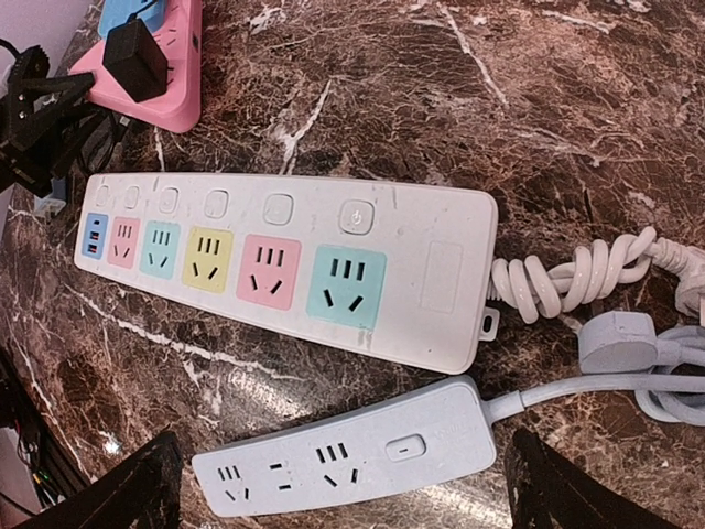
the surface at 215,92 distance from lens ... 9.9 inches
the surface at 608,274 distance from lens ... 5.0 inches
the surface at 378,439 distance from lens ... 6.2 inches
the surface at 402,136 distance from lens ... 7.7 inches
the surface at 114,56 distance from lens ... 7.1 inches
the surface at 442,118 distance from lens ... 7.4 inches
